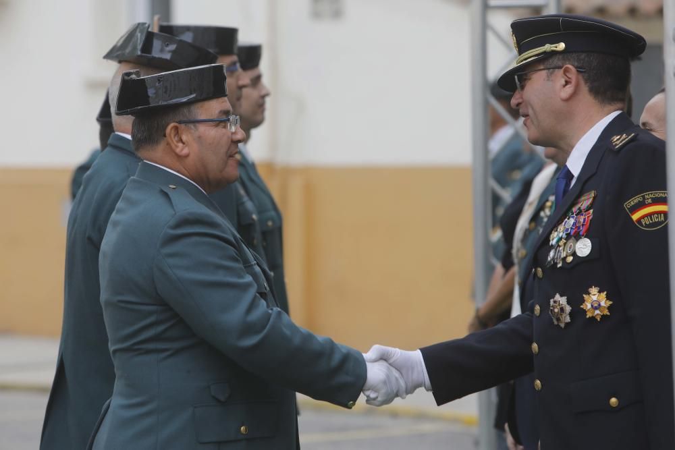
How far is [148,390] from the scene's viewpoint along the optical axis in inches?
222

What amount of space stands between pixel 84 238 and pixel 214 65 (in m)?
1.22

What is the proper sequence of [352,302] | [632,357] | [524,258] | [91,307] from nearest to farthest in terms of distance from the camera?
[632,357], [91,307], [524,258], [352,302]

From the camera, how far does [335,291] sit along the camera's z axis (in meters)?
20.0

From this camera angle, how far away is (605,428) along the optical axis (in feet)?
18.7

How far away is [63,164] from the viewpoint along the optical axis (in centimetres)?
2273

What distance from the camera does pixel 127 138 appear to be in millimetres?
7512

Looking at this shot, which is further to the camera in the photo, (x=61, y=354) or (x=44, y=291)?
(x=44, y=291)

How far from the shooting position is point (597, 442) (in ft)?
18.9

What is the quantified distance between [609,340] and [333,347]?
75 centimetres

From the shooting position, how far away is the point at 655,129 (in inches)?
279

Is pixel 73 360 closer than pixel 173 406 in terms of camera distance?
No

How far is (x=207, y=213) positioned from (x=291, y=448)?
75 cm

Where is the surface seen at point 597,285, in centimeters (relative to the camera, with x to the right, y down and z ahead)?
(65, 15, 566)

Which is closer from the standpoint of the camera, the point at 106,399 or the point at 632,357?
the point at 632,357

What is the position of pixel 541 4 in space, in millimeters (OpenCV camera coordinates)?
(957, -1038, 10625)

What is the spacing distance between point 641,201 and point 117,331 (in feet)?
4.48

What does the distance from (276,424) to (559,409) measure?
0.74m

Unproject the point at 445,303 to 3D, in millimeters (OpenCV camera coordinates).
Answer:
(903, 653, 18844)

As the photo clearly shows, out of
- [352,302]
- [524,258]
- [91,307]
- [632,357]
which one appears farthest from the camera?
[352,302]

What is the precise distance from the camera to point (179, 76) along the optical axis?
19.5 feet

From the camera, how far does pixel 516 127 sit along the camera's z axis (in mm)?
11297

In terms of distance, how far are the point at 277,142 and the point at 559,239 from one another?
14.2 m
